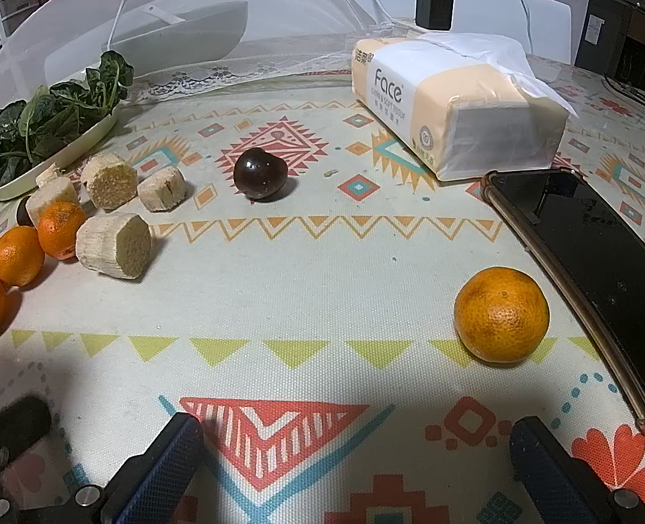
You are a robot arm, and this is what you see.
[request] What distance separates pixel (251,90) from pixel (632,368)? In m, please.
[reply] 0.362 m or so.
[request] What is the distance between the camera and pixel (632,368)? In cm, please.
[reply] The depth is 9.9 cm.
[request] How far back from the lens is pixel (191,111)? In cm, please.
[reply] It's 31.0 cm away.
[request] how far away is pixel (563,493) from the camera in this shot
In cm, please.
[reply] The depth is 6.1 cm.
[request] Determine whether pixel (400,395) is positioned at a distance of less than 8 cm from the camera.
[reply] No.
